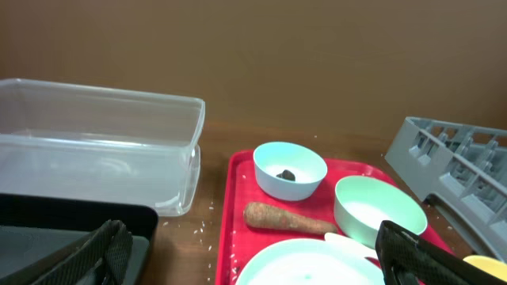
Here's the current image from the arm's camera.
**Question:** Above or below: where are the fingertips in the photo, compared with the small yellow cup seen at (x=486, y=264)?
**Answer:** Above

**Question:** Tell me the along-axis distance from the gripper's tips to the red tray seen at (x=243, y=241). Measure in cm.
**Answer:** 16.0 cm

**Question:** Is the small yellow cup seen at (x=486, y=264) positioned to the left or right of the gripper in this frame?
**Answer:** Right

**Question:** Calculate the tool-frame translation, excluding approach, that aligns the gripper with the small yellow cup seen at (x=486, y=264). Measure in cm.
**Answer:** Right 21.5 cm, down 13.1 cm

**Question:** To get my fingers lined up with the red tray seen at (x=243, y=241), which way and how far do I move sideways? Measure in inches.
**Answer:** Left 0.5 in

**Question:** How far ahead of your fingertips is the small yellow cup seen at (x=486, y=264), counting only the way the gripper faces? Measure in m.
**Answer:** 0.092 m

